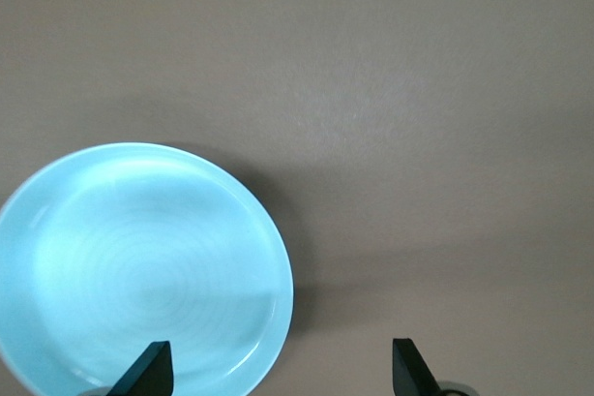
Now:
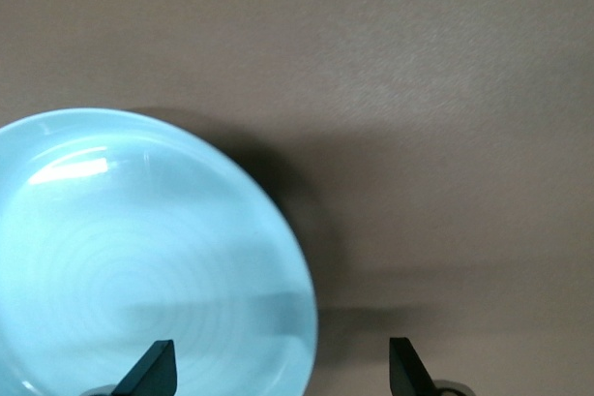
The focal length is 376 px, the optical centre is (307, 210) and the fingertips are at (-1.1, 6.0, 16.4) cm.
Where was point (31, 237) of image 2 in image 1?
[72, 237]
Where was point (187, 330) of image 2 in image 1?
[193, 308]
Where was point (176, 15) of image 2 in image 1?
[196, 80]
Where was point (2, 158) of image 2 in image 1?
[56, 180]
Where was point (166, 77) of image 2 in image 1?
[188, 122]
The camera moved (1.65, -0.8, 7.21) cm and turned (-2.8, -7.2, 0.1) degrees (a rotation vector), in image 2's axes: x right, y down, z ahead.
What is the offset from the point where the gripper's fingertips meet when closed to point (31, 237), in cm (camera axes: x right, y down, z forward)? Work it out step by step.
In image 1: (72, 237)
Lens distortion: small
Without the rotation = (72, 237) rotated by (2.8, 7.2, -0.1) degrees = (134, 218)
Disparity in x = 134 − 31 = 103 px
Pixels from centre = 134 − 307 = -173 px
Depth = (focal length × move right − pixels from centre × move ahead) ÷ disparity = (376 × 1.65 − (-173) × 7.21) ÷ 103 = (620.4 − (-1247.33)) ÷ 103 = 1867.73 ÷ 103 = 18.1 cm
Right of the camera = (x − centre x) × depth ÷ focal length = (31 − 307) × 18.1 ÷ 376 = -13.3 cm
Down from the camera = (y − centre y) × depth ÷ focal length = (237 − 210) × 18.1 ÷ 376 = 1.3 cm
From the fingertips = (right, down, depth) − fingertips = (-13.3, 1.3, 18.1) − (-1.1, 6.0, 16.4) = (-12.2, -4.7, 1.7) cm
If I closed now, would that point be between the fingertips? no
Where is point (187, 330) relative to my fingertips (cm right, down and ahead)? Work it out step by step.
In image 1: (193, 308)
Lens distortion: small
Without the rotation = (193, 308) rotated by (2.8, 7.2, -0.1) degrees = (244, 286)
Disparity in x = 244 − 187 = 57 px
Pixels from centre = 244 − 307 = -63 px
Depth = (focal length × move right − pixels from centre × move ahead) ÷ disparity = (376 × 1.65 − (-63) × 7.21) ÷ 57 = (620.4 − (-454.23)) ÷ 57 = 1074.63 ÷ 57 = 18.9 cm
Right of the camera = (x − centre x) × depth ÷ focal length = (187 − 307) × 18.9 ÷ 376 = -6.0 cm
Down from the camera = (y − centre y) × depth ÷ focal length = (330 − 210) × 18.9 ÷ 376 = 6.0 cm
From the fingertips = (right, down, depth) − fingertips = (-6.0, 6.0, 18.9) − (-1.1, 6.0, 16.4) = (-4.9, 0.0, 2.5) cm
If I closed now, would that point be between the fingertips? no
